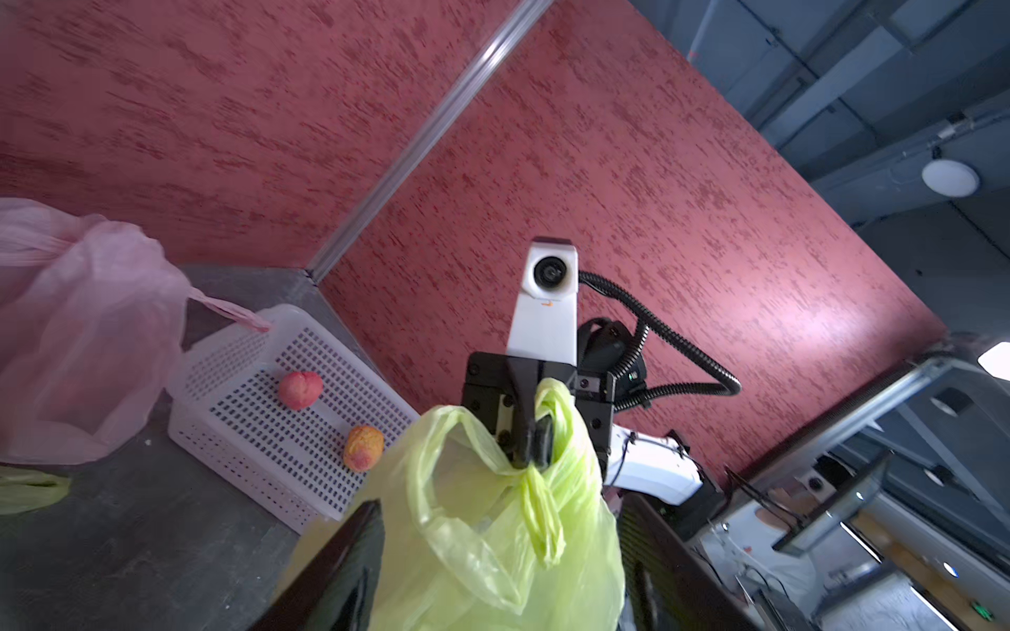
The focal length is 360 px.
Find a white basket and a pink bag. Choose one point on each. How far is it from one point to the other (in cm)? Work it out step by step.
White basket: pixel (229, 384), depth ≈ 53.4 cm
Pink bag: pixel (92, 290), depth ≈ 32.7 cm
Difference in the image plane ≈ 12.5 cm
Depth difference = 53.4 - 32.7 = 20.7 cm
Straight-line distance = √(difference in the image plane² + depth difference²) = √(12.5² + 20.7²) = 24.2 cm
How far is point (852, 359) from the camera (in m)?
0.695
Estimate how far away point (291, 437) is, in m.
0.566
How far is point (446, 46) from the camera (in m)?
0.709
